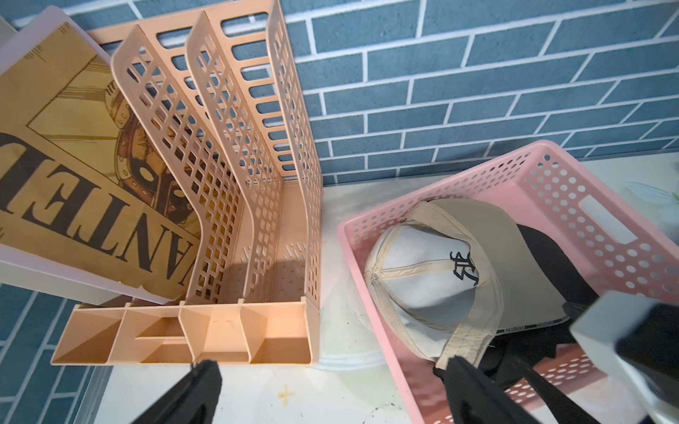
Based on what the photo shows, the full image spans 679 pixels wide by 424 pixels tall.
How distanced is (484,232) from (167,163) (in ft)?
1.431

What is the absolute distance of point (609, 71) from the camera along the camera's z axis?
1.045 ft

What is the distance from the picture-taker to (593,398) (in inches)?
10.94

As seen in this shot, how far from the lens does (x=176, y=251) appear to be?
0.330 m

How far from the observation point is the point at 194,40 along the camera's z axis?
0.235 meters

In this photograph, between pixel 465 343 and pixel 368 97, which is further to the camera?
pixel 368 97

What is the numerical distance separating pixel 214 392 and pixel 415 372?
0.998 ft

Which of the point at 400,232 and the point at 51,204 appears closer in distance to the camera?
the point at 51,204

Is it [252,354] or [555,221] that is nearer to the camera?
[252,354]

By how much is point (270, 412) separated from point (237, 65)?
0.428 m

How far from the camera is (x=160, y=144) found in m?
0.289

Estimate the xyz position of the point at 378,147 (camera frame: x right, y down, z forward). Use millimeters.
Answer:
(84, -134, 426)

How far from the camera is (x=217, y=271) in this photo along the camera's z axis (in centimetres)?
38.5

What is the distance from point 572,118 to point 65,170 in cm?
66.4

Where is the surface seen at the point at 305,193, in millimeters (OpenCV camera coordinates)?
(-36, -43, 324)

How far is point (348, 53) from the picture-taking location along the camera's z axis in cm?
29.6

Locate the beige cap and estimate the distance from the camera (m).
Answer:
(423,279), 0.312 m

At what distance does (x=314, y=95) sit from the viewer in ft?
1.129
